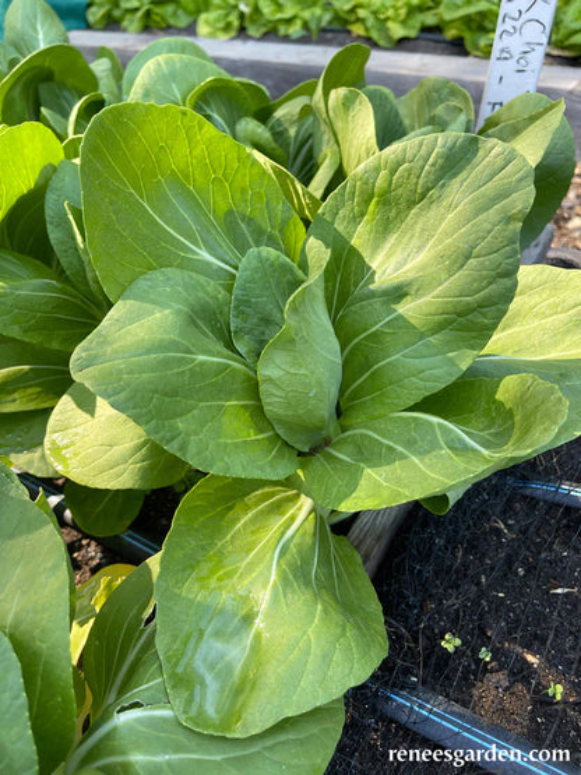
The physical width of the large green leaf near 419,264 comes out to 9.4 cm.
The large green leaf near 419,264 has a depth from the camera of 46.3 cm.
